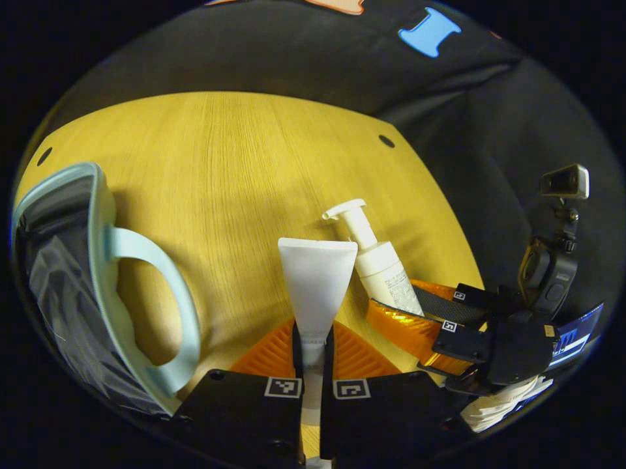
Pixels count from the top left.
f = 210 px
depth of the spot at pixel column 232, row 331: 16.0 centimetres
range to the spot at pixel column 405, row 111: 51.1 centimetres
line length the spot at pixel column 313, row 232 to the spot at pixel column 340, row 260: 14.5 centimetres
the spot at pixel column 232, row 331 to the spot at pixel column 212, row 154 dist: 24.4 centimetres
proximity winner the spot at pixel column 207, row 357 vs the spot at pixel column 340, row 260: the spot at pixel column 340, row 260
